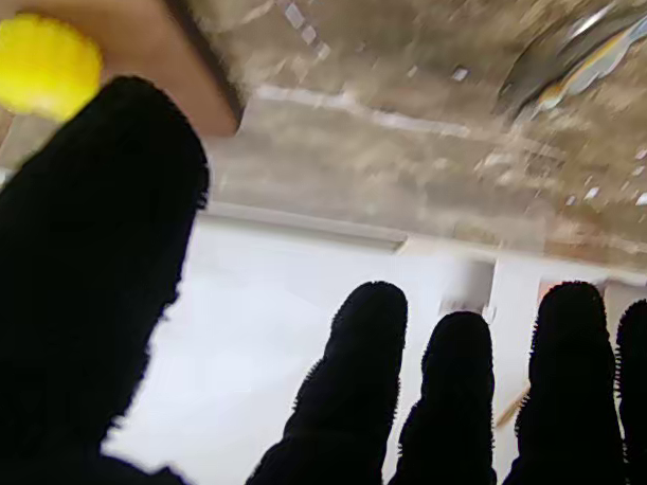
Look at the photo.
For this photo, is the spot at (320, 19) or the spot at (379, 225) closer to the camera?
spot at (320, 19)
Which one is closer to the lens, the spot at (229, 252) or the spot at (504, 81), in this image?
spot at (504, 81)
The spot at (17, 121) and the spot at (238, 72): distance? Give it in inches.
9.9
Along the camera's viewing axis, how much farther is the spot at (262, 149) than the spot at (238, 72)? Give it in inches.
4.0
